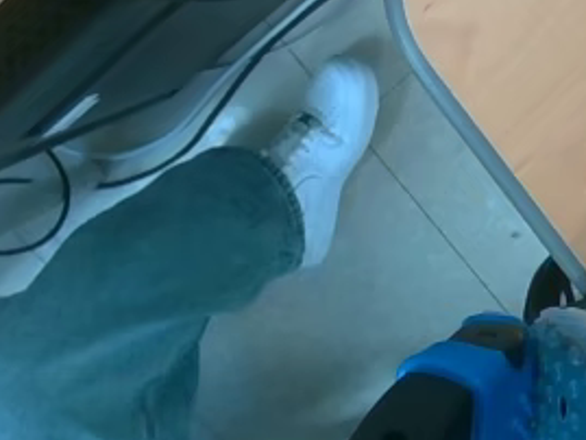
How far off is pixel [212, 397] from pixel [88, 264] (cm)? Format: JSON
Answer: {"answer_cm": 50.0}
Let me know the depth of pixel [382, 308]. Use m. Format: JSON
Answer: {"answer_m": 1.183}
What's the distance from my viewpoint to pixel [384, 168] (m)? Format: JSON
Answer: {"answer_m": 1.131}
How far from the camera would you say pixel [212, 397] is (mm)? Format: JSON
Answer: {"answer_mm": 1271}
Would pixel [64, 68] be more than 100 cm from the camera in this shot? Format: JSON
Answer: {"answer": false}
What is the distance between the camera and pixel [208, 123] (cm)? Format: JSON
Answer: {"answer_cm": 116.3}
